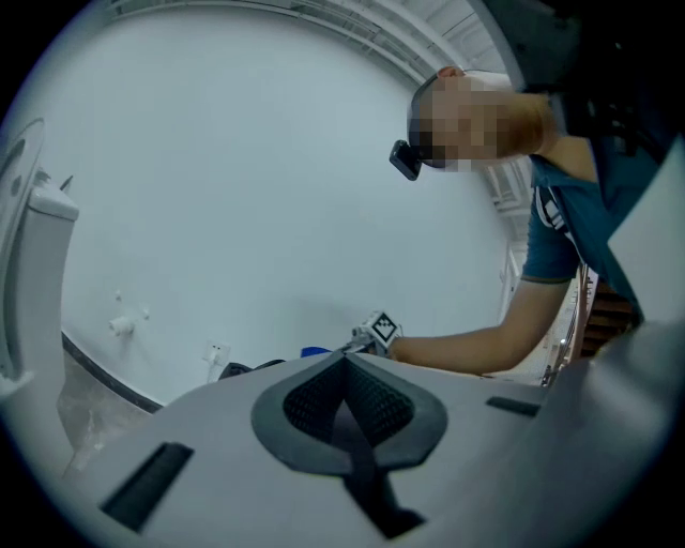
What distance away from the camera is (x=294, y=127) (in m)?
0.571

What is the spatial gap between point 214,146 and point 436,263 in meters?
1.270

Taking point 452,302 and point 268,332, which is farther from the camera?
point 452,302

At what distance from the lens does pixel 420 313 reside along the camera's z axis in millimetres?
856

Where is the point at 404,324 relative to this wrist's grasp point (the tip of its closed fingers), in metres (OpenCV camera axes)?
(0.322, 0.212, 0.693)

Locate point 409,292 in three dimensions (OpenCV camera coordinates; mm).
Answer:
(360, 97, 819)

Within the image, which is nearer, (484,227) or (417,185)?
(417,185)

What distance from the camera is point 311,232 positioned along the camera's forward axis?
0.609 metres

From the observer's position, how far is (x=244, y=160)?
1.630 feet

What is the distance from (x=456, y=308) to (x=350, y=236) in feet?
3.209

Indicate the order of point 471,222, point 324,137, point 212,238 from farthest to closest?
point 471,222, point 324,137, point 212,238

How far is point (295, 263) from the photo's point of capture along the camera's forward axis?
0.583 metres

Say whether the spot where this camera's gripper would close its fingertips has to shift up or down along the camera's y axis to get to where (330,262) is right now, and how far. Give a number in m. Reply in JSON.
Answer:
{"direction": "up", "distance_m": 0.100}

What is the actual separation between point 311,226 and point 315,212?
0.061m

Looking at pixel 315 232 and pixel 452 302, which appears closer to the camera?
pixel 315 232

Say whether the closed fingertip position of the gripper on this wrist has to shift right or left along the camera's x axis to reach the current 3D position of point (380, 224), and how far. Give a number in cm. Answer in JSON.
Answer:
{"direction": "right", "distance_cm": 17.9}

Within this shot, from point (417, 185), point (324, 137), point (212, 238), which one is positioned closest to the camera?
point (212, 238)

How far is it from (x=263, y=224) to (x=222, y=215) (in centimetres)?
15.4

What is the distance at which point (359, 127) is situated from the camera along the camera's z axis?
706 millimetres

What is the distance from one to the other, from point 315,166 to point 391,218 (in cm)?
43.8

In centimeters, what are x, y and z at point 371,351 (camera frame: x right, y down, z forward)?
(6.2, 15.6, 30.6)

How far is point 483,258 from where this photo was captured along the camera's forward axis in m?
1.261

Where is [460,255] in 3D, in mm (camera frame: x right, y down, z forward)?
(900, -146, 1060)

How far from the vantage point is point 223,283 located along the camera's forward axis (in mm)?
478

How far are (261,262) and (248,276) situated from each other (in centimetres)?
6.5

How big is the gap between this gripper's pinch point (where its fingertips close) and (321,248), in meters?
0.543

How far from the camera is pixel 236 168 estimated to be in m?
0.486
